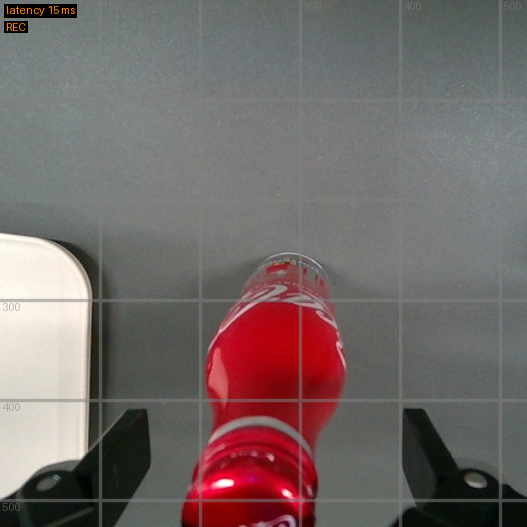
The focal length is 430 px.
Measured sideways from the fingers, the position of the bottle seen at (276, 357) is 0.3 centimetres to the right.
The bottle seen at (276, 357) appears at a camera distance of 13.1 centimetres.
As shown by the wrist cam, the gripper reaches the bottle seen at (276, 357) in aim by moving up.
